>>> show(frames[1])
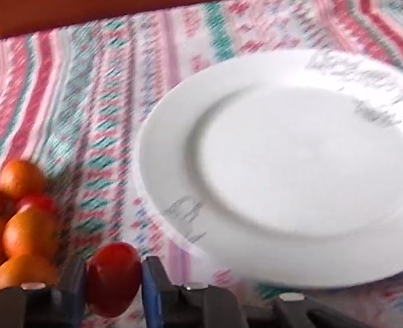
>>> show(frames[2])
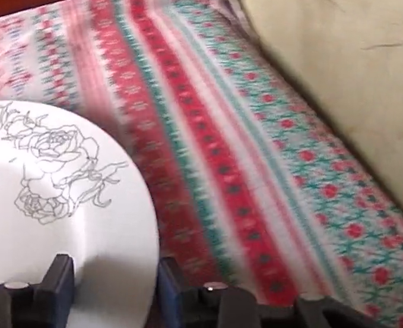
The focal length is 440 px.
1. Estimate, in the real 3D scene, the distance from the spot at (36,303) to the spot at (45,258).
59 millimeters.
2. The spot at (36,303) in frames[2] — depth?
97 millimeters.
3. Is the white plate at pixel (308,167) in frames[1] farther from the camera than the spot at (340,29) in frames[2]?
Yes.
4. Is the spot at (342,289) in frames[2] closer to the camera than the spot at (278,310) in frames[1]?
No.
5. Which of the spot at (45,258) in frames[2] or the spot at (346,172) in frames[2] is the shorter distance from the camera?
The spot at (45,258) in frames[2].
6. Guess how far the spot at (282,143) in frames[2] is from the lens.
206 millimeters.
